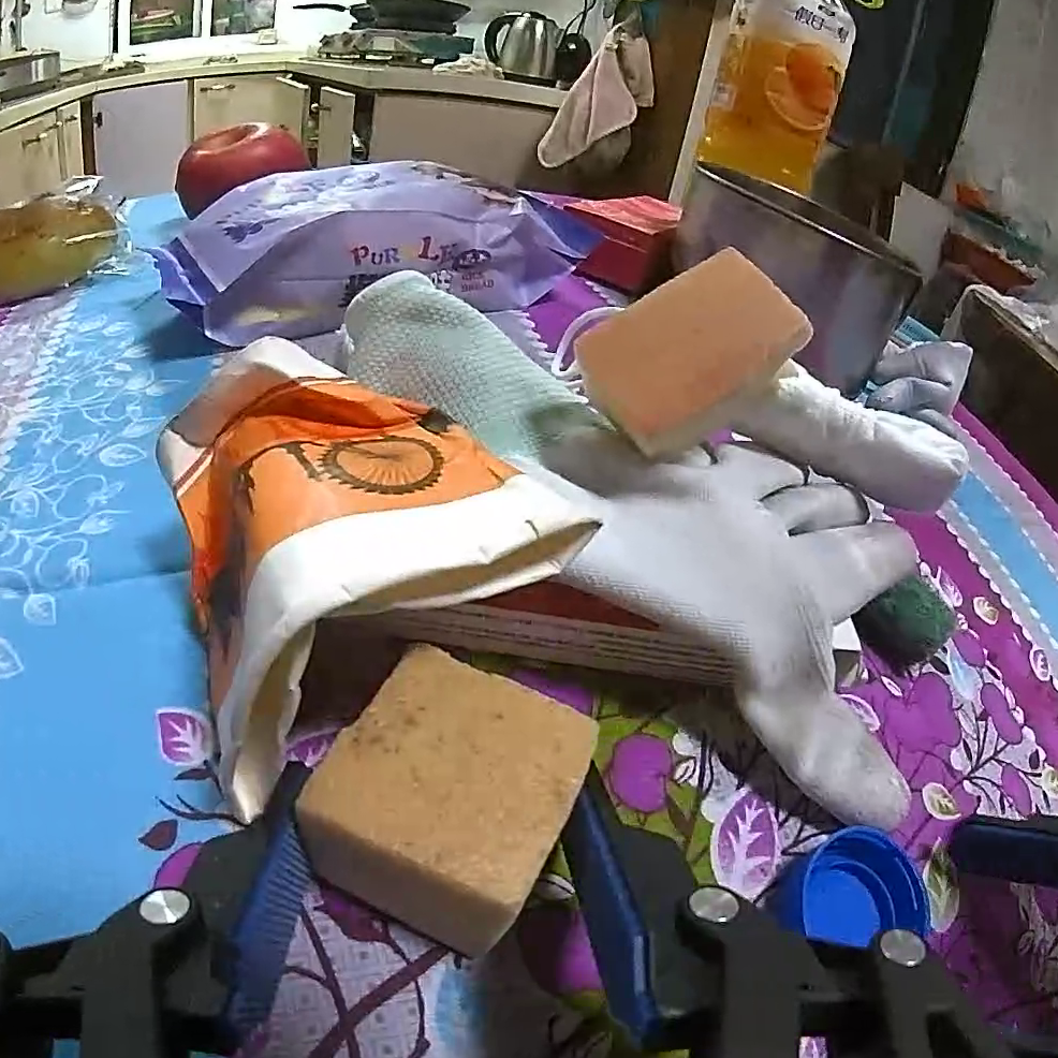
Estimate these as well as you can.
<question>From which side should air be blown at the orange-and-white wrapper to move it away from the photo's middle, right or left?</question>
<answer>right</answer>
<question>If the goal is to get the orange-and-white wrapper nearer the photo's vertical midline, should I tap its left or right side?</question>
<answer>left</answer>
